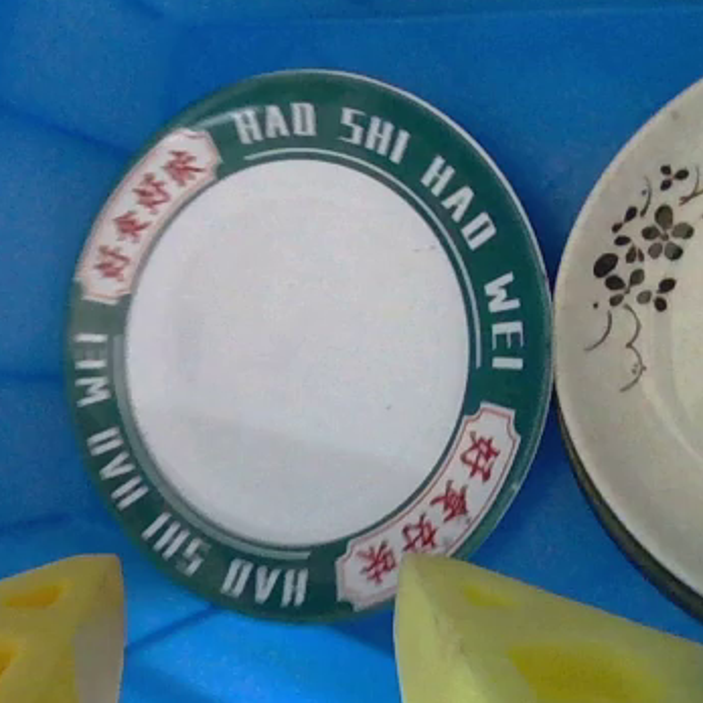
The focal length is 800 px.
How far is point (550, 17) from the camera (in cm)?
25.2
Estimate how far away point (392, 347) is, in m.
0.251
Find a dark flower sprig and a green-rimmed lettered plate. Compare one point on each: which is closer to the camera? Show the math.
Dark flower sprig: pixel (657, 236), depth ≈ 21.7 cm
Green-rimmed lettered plate: pixel (302, 343), depth ≈ 26.7 cm
Depths: 21.7 < 26.7
Answer: dark flower sprig
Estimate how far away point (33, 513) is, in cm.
31.1
